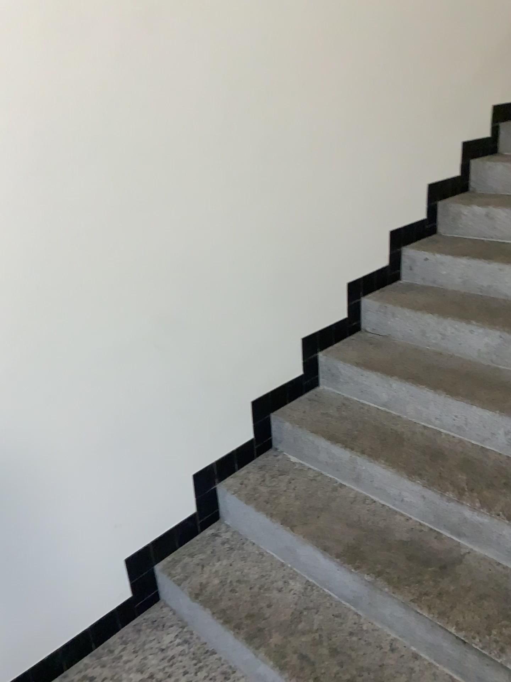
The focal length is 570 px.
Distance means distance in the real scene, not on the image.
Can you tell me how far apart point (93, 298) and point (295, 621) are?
1088 mm

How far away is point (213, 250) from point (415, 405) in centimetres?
91

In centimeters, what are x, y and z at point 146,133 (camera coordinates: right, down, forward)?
(-29, -54, 153)

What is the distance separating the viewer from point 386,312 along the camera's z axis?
235 cm

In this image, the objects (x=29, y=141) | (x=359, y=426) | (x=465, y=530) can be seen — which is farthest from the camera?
(x=359, y=426)

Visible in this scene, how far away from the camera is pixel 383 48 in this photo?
2.17m

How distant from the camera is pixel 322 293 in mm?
2260

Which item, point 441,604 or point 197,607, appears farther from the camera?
point 197,607

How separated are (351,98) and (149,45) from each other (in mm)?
900

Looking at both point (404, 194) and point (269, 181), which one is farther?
point (404, 194)

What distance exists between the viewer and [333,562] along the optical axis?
1.69 meters

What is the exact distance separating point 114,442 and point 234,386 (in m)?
0.49

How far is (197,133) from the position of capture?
65.0 inches

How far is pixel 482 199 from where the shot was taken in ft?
8.66

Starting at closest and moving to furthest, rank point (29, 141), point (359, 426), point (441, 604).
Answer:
point (29, 141) → point (441, 604) → point (359, 426)

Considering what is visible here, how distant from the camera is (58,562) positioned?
1640mm

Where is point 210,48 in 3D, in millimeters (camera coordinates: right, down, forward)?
(-126, -815, 1617)

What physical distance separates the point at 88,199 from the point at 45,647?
4.28 feet

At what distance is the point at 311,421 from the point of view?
6.94 feet

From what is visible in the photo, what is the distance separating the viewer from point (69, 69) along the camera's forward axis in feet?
4.41

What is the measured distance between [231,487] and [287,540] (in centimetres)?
31

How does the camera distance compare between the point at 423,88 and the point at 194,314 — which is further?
the point at 423,88

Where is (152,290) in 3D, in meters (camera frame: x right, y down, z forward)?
(-0.30, -0.13, 1.66)
